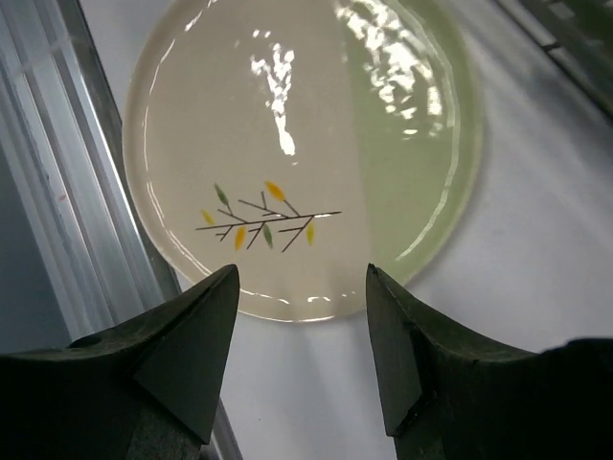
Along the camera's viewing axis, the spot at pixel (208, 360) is 4.3 inches out.
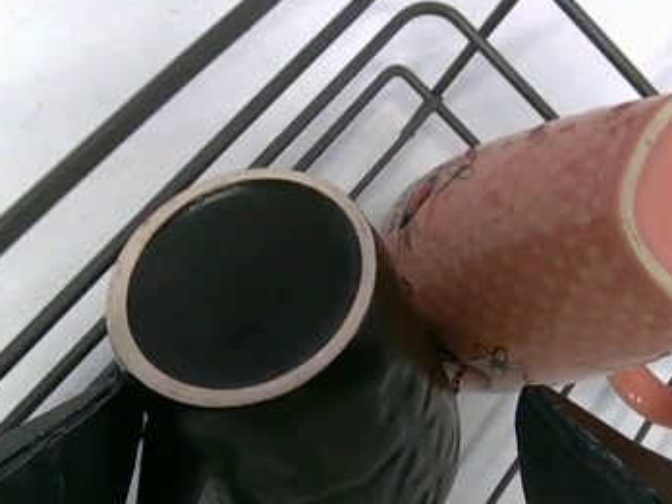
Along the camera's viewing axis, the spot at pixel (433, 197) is 7.3 inches out.
